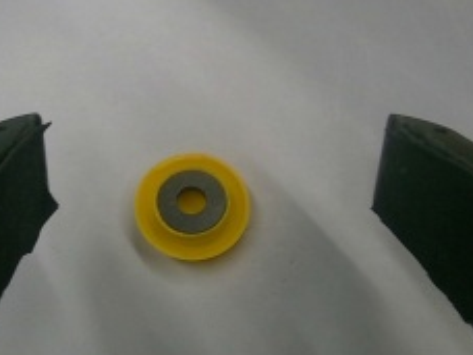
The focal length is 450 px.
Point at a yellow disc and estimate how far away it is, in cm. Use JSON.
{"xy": [187, 248], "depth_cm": 11.1}
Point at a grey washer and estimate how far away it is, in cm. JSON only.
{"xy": [193, 179], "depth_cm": 12.0}
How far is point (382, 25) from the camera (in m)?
0.156
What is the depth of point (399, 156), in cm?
8.8
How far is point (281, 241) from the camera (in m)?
0.115
